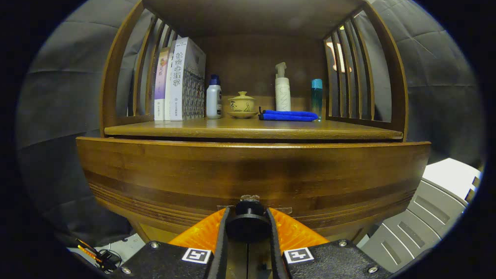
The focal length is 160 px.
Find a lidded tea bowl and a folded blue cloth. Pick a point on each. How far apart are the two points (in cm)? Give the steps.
Lidded tea bowl: pixel (242, 103), depth ≈ 41.0 cm
Folded blue cloth: pixel (288, 115), depth ≈ 36.7 cm
Difference across the image ≈ 11.9 cm
Depth difference = 41.0 - 36.7 = 4.3 cm
Distance = sqrt(difference across the image^2 + depth difference^2) = sqrt(11.9^2 + 4.3^2) = 12.7 cm
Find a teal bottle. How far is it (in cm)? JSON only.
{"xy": [317, 95], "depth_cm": 42.9}
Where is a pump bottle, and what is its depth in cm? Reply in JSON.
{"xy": [282, 90], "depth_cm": 43.2}
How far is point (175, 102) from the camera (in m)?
0.338
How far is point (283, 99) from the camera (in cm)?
43.7
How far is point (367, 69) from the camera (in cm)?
25.9
